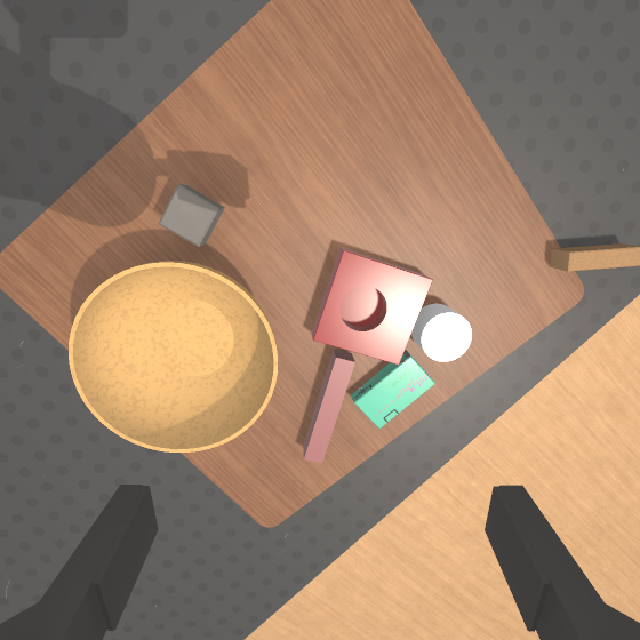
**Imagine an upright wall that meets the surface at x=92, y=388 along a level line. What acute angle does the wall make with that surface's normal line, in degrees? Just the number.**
83

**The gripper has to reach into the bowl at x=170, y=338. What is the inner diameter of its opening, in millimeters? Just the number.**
127

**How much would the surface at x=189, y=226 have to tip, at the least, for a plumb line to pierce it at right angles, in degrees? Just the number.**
0

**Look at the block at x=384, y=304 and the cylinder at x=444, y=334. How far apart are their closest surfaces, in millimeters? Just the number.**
4

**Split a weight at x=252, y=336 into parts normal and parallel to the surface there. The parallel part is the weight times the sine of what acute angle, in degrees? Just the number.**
42

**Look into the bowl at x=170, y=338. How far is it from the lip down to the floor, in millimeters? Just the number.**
51

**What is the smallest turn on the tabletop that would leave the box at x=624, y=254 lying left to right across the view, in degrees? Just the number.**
4

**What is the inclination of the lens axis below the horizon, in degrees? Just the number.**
73

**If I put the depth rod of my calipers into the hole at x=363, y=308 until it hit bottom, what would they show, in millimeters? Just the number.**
14

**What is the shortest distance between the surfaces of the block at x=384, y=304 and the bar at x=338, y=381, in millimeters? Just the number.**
8

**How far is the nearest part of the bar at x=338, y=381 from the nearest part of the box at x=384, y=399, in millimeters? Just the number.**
10

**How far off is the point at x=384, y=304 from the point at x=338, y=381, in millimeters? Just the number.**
69

